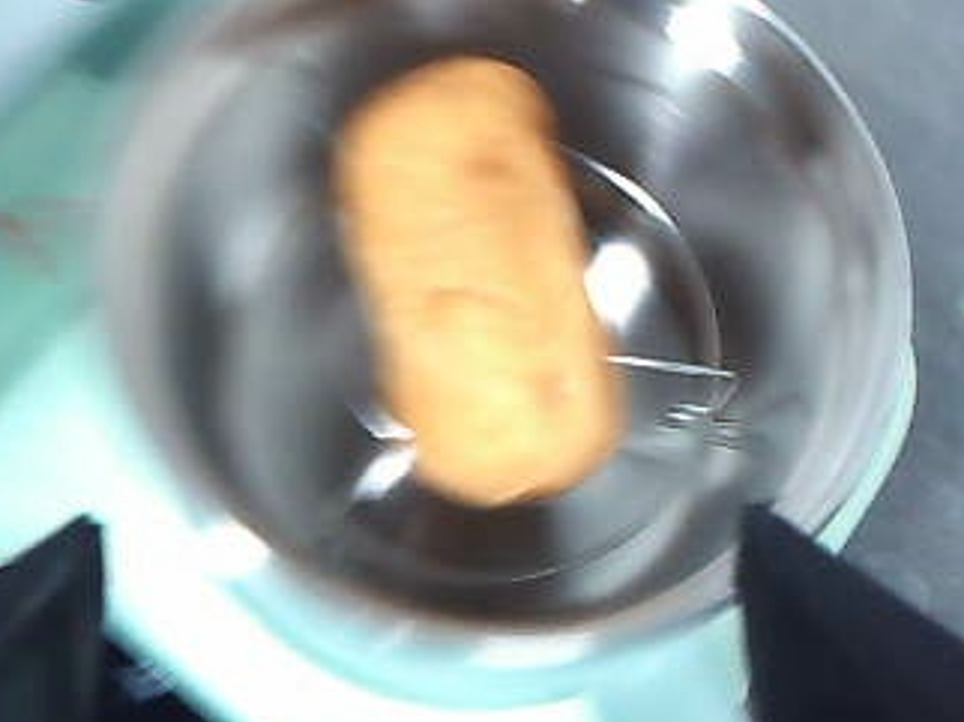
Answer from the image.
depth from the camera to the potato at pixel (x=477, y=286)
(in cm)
Around 25.2 centimeters

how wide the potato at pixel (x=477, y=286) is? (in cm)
Around 4.6 centimeters

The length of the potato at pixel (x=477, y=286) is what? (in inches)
Around 3.5 inches

